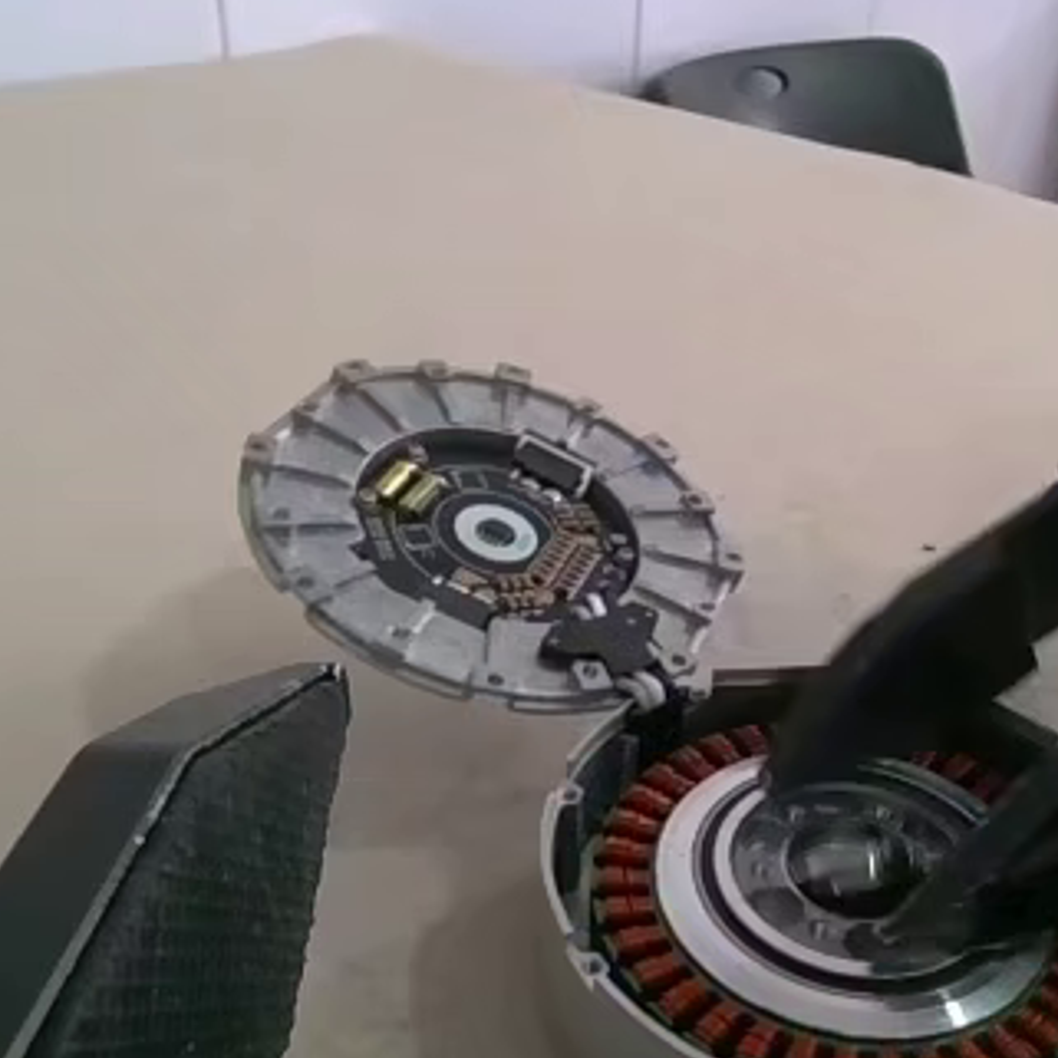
- Find the distance between the lid and the camera.
- approximately 231mm
- From this photo, how wide is the lid?
- approximately 85mm
